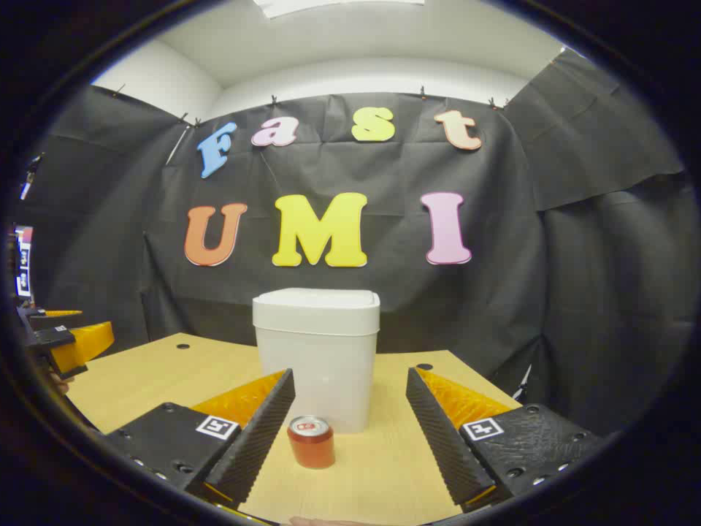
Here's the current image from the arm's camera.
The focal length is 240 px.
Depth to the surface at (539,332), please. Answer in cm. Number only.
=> 66.6
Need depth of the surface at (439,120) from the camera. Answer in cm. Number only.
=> 82.1
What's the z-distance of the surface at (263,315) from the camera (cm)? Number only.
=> 33.1
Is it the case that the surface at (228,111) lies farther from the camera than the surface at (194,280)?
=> yes
